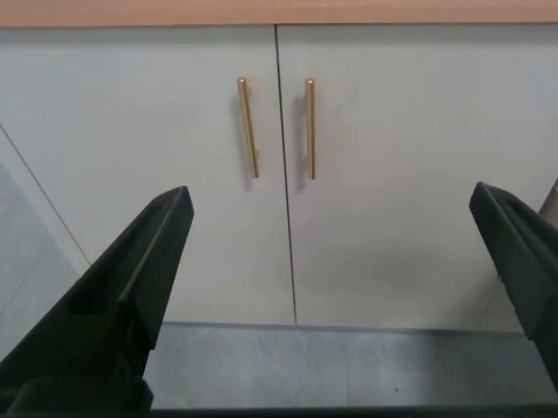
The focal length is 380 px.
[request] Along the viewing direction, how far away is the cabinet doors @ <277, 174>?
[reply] 55.8 centimeters
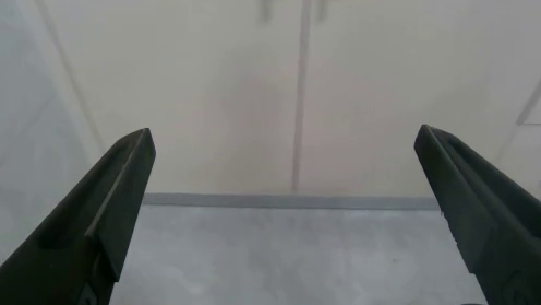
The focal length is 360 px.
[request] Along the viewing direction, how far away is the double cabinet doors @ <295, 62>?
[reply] 58.2 centimeters
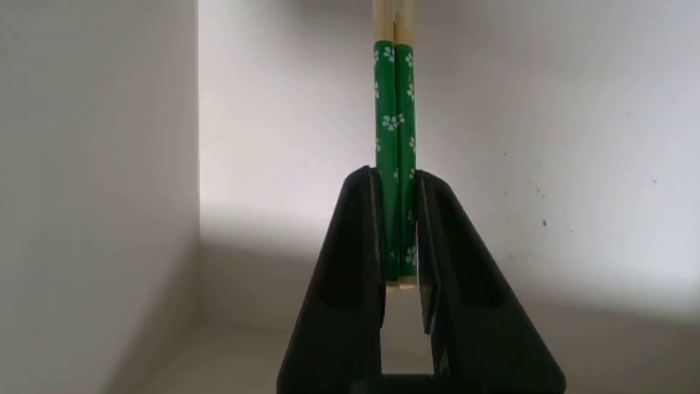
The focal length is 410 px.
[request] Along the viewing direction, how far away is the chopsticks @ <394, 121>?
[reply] 12.4 centimeters
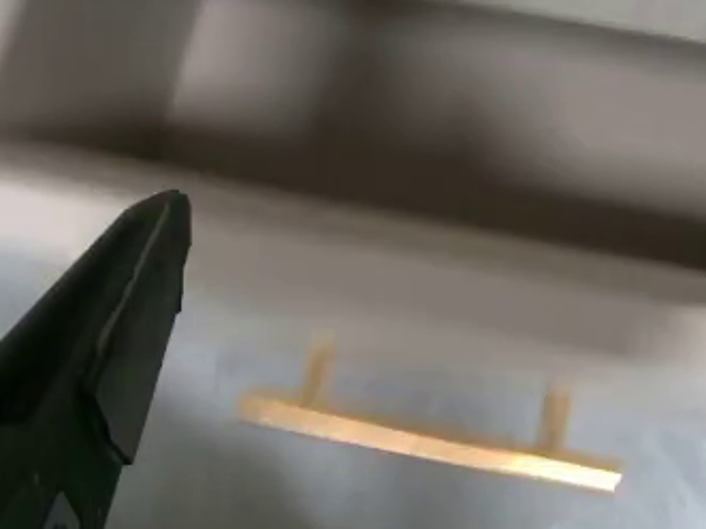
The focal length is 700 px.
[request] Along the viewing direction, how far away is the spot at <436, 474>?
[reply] 65.0 centimeters
